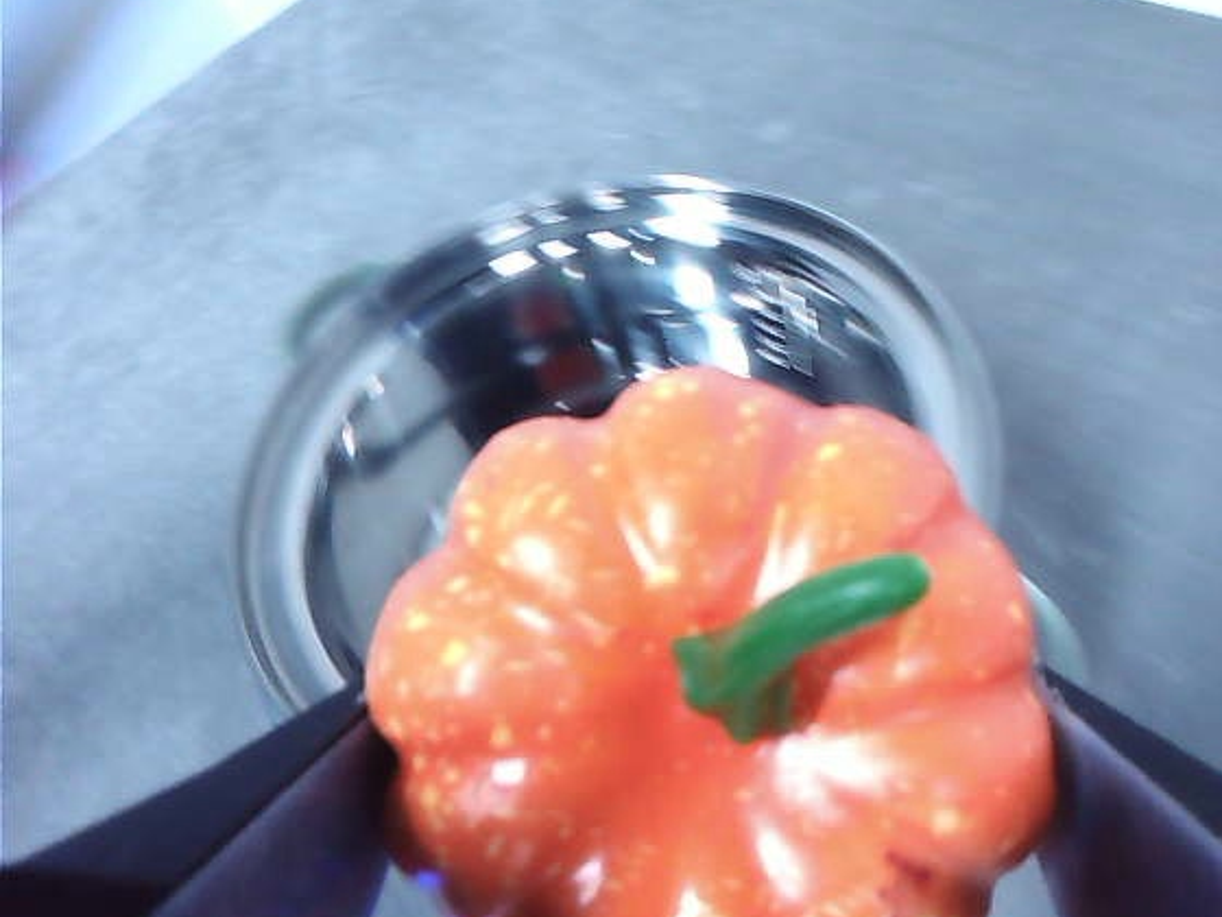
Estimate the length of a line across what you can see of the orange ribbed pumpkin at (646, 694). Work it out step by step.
Real size ≈ 6.5 cm
Edges: (369, 694), (1035, 694)
Size in the image = 1035 − 369 = 666 px
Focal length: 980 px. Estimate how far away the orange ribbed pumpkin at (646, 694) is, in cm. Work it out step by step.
Depth = focal length × real size / size in the image = 980 × 6.5 / 666 = 9.6 cm
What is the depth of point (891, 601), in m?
0.084
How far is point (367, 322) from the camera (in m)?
0.367
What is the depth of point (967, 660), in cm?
9.4
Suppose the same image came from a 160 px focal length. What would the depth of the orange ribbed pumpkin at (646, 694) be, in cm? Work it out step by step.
Depth = focal length × real size / size in the image = 160 × 6.5 / 666 = 1.6 cm
